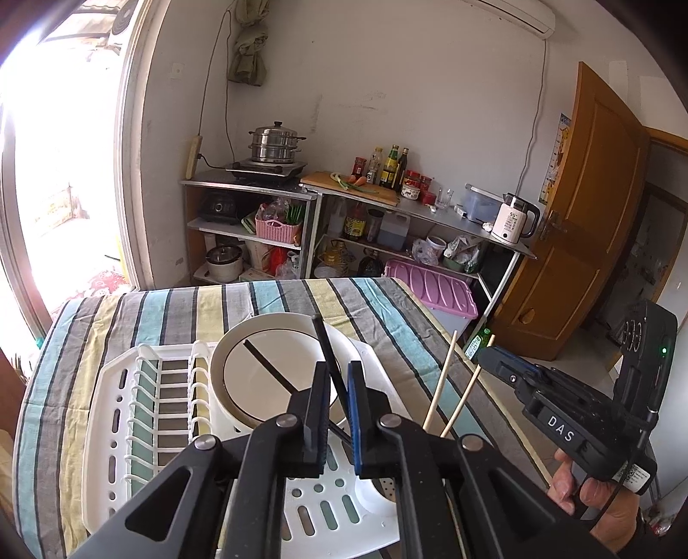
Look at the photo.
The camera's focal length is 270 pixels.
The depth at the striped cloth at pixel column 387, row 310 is 49.0 centimetres.
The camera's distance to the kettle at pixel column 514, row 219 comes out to 99.6 centimetres.
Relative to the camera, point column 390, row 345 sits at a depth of 41.7 centimetres.
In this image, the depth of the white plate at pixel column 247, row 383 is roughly 23.9 centimetres.
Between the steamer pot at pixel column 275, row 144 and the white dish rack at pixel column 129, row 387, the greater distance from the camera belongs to the steamer pot.
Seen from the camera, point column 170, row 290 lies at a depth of 40.6 centimetres.
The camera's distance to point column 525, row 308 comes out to 133.2 centimetres.
